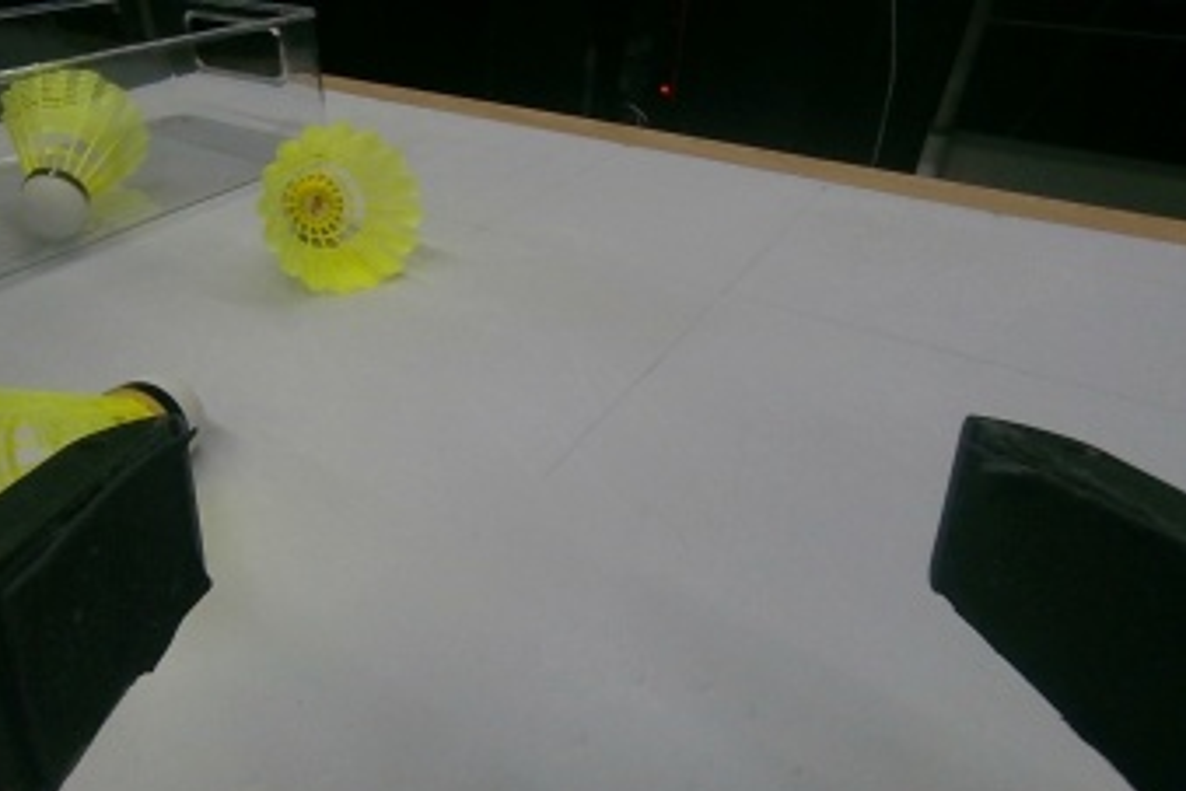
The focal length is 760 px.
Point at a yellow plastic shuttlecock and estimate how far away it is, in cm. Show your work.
Position in the image: (341, 197)
Opposite edges: (316, 129), (363, 286)
Span in pixels = sqrt((363 - 316)^2 + (286 - 129)^2) = 164 px
Real span ≈ 6.2 cm
Depth = focal length * real span / span in pixels = 760 * 6.2 / 164 = 28.7 cm
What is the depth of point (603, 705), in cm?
16.0
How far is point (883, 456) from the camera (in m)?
0.225
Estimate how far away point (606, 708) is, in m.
0.159
